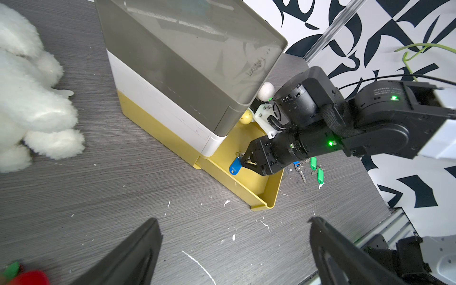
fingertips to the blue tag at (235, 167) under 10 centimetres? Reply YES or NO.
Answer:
NO
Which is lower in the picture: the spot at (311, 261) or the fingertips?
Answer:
the spot at (311, 261)
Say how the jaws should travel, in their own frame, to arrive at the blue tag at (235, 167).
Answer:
0.7 centimetres to the right, 13.9 centimetres down and 23.9 centimetres forward
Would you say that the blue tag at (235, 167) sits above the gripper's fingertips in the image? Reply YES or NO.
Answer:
YES
